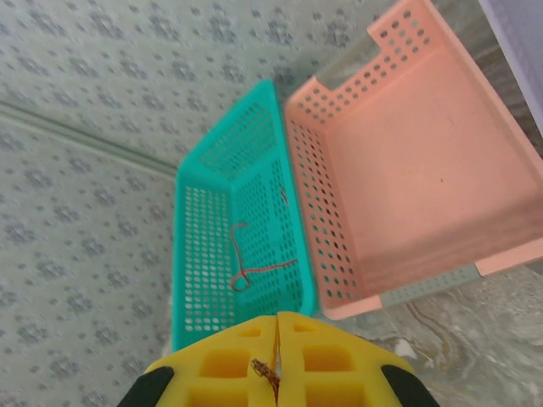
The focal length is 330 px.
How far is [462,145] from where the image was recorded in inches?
13.52

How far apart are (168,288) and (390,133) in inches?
24.55

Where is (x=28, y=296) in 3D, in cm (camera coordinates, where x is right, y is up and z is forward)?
(-44.8, -17.0, 60.1)

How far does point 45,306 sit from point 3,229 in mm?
161

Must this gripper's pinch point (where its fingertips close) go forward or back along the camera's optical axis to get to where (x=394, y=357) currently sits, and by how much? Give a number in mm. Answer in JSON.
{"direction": "back", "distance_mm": 27}

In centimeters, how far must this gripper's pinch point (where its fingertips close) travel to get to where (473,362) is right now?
28.1

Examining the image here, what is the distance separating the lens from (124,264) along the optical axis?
2.422 feet

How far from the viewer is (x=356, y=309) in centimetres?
29.3

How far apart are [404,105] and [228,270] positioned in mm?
364

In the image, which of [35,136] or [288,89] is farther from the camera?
[35,136]

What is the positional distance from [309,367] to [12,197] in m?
0.75

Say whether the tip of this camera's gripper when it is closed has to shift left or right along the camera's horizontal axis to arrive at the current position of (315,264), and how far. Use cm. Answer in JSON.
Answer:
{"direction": "right", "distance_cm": 4.2}

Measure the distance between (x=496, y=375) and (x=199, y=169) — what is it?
20.14 inches

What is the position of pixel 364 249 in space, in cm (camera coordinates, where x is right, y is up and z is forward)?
(10.9, -5.5, 39.5)

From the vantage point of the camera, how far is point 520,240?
0.28 m

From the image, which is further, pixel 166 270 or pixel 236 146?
pixel 166 270

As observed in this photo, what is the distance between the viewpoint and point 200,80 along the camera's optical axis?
0.59 metres

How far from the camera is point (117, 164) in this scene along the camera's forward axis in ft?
2.59

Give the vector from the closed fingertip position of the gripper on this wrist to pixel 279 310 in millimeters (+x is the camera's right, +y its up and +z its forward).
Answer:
(9, -116, 376)

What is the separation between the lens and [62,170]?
70.0cm

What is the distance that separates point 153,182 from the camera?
2.767ft

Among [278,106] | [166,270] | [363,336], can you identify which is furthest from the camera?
[166,270]

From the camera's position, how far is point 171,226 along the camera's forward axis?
84.6 centimetres

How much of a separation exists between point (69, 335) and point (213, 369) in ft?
2.32

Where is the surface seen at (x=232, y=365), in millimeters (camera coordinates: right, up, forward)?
(-9, -36, 73)

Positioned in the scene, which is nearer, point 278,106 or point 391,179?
point 391,179

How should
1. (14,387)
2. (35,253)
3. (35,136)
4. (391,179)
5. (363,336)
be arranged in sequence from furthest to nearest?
1. (35,136)
2. (35,253)
3. (14,387)
4. (391,179)
5. (363,336)
